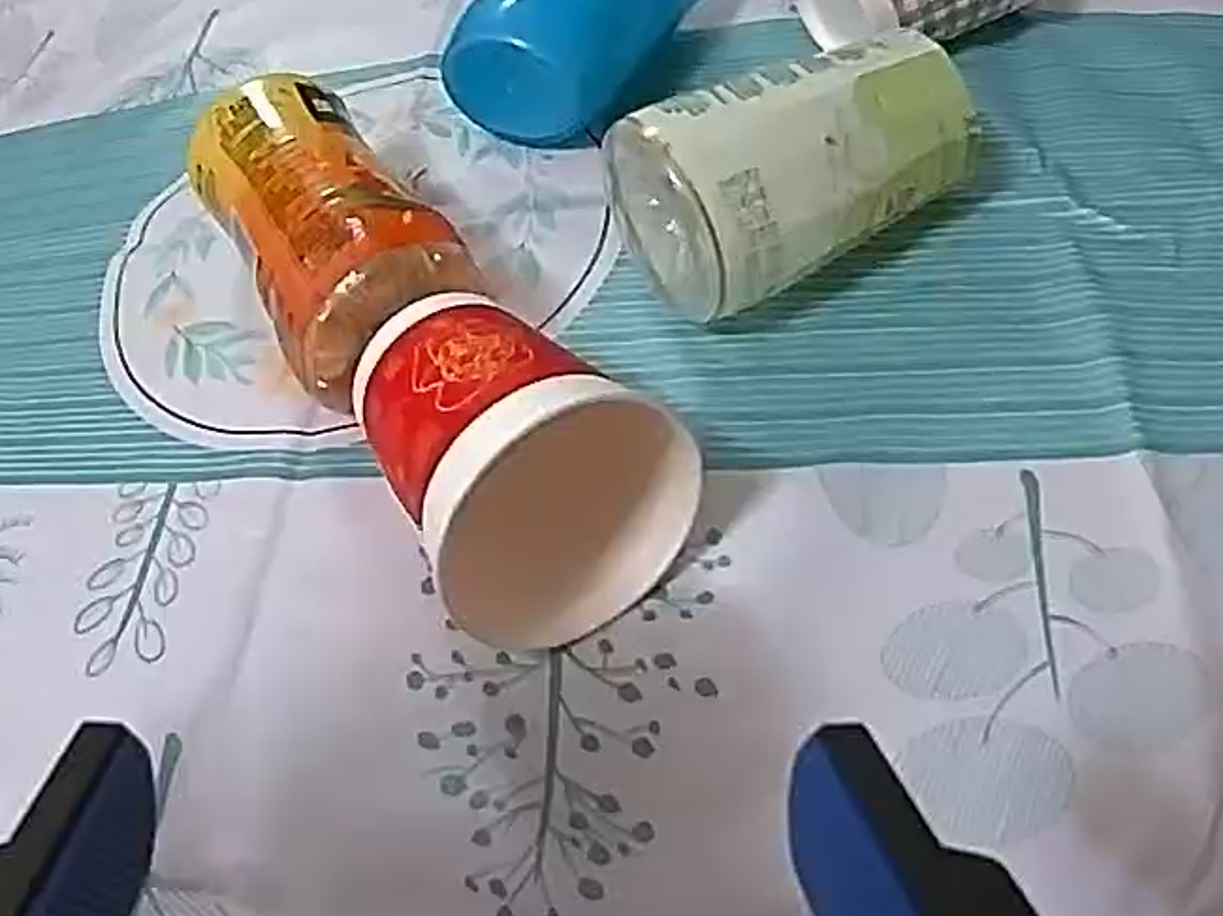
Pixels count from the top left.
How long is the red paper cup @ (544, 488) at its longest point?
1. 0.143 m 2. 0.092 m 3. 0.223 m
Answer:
2.
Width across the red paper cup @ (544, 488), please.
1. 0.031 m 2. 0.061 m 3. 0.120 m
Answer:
2.
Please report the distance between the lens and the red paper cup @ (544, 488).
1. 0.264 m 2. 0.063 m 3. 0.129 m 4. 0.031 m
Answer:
1.
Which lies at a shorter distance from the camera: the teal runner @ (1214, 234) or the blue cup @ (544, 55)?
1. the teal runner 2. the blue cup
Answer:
1.
